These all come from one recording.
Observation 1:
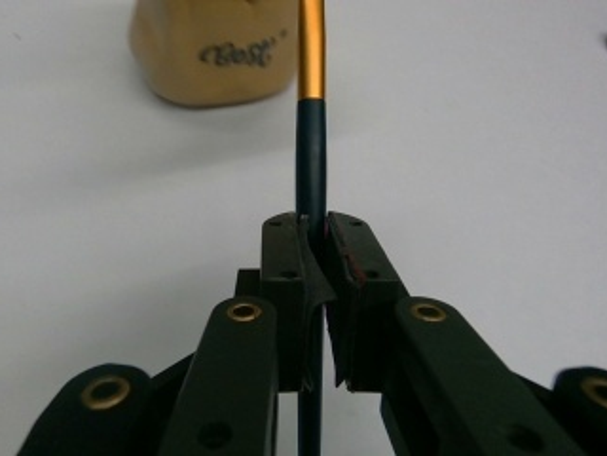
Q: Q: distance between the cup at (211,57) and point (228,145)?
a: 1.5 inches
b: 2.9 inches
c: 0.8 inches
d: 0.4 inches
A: a
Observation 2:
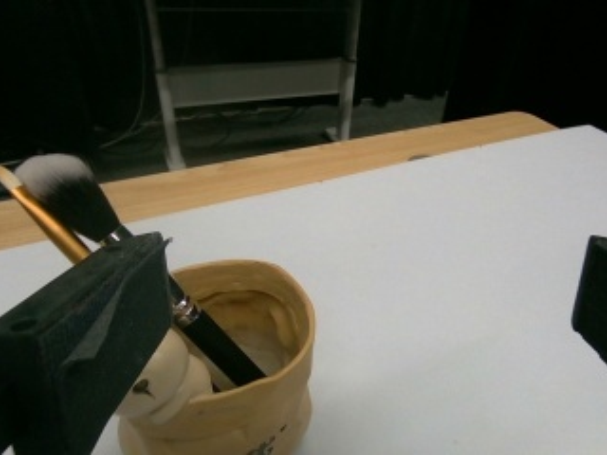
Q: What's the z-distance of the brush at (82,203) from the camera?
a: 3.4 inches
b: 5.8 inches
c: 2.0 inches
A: b
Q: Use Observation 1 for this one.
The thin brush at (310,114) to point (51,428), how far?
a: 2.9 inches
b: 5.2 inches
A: a
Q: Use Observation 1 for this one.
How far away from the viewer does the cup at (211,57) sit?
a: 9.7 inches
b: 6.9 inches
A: b
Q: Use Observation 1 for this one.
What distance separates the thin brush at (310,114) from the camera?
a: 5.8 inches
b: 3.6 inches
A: b
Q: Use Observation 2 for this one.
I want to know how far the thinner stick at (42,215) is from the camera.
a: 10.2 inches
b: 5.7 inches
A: b
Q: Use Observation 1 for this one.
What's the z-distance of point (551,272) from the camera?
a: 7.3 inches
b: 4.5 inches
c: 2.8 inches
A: a
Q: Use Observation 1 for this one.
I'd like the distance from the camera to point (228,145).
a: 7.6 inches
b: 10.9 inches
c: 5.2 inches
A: a
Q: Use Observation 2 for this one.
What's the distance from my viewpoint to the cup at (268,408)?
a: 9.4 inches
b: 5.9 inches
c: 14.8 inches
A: b
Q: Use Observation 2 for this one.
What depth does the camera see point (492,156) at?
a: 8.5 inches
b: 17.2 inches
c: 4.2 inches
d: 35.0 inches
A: b
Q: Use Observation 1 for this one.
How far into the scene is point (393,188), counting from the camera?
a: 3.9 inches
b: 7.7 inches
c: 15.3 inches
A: b
